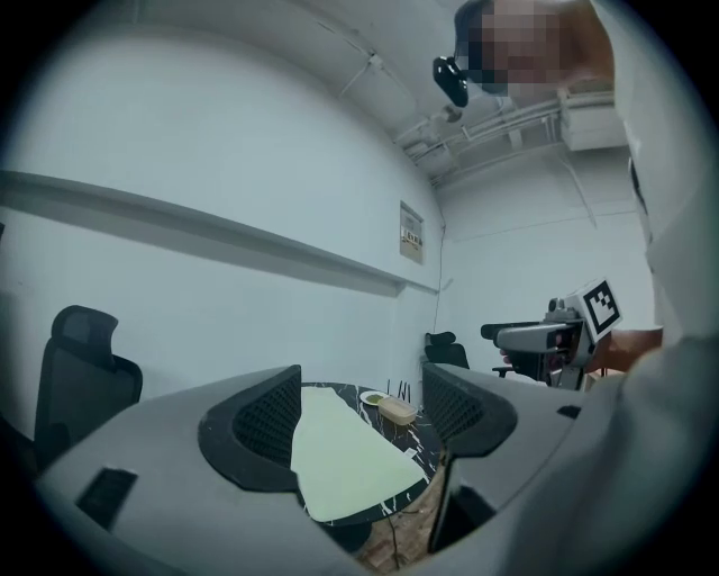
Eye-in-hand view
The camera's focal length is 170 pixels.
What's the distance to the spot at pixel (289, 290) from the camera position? approximately 0.890 meters
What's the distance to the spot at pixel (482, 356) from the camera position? approximately 1.419 meters
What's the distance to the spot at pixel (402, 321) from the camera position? approximately 1.450 meters
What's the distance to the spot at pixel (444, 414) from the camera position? approximately 0.066 meters
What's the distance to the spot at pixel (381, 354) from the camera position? approximately 1.344 meters
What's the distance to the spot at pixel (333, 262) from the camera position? approximately 1.089 meters
